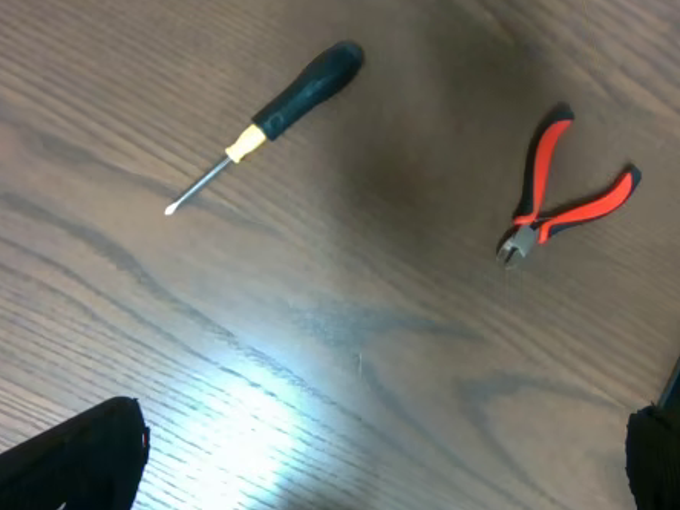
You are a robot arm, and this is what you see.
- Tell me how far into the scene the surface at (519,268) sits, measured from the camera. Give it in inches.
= 12
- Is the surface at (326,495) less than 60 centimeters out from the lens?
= yep
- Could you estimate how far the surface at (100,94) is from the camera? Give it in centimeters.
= 31
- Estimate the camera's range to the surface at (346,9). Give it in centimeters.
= 32
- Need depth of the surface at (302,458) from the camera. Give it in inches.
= 12
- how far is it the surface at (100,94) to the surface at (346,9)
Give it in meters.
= 0.16
